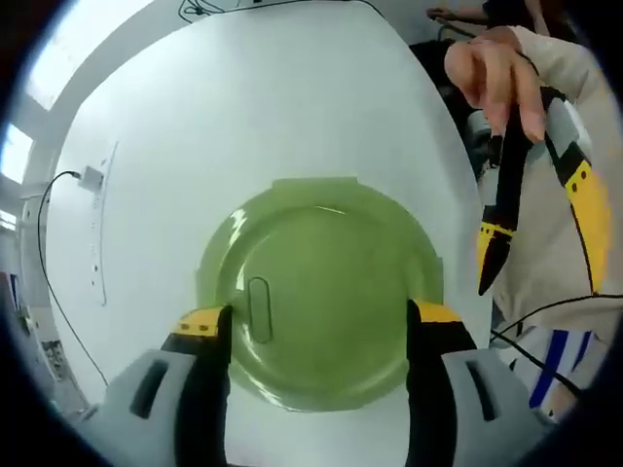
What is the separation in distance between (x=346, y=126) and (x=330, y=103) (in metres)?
0.040

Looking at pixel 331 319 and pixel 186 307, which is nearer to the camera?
pixel 331 319

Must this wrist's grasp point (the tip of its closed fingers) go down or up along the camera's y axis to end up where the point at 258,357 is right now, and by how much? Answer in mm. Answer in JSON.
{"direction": "down", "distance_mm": 35}

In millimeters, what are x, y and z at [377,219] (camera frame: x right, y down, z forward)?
(36, -2, 122)

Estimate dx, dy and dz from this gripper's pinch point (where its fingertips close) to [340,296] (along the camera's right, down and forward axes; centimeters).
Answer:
(1.6, -0.7, -0.8)

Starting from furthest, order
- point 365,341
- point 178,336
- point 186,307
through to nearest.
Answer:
point 186,307
point 365,341
point 178,336

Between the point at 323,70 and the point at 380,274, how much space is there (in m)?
0.273

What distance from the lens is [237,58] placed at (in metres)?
0.242

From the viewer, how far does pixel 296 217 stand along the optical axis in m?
0.123

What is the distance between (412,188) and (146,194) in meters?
0.332

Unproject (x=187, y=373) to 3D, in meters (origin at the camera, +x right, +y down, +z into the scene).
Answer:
(-0.051, 0.059, 0.052)

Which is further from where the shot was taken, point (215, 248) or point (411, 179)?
point (411, 179)

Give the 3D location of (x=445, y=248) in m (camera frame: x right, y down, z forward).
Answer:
(0.138, 0.027, 0.191)

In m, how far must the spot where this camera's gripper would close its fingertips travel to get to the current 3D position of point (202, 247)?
0.139

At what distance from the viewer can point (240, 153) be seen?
210mm

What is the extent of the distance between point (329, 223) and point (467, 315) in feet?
0.692

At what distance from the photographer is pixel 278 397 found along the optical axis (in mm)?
98

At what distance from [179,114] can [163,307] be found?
27.0 centimetres

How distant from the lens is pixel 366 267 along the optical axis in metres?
0.119

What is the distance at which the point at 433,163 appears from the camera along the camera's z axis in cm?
20.7

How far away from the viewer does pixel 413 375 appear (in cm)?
6.9

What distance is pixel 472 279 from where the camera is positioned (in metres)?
0.185

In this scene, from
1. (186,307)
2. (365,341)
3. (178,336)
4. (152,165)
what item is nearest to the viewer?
(178,336)

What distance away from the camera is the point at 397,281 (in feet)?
0.384

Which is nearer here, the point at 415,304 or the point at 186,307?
the point at 415,304

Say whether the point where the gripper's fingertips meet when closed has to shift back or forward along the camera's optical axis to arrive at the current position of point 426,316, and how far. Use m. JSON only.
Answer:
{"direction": "back", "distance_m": 0.036}

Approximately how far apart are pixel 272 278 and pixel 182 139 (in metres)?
0.233
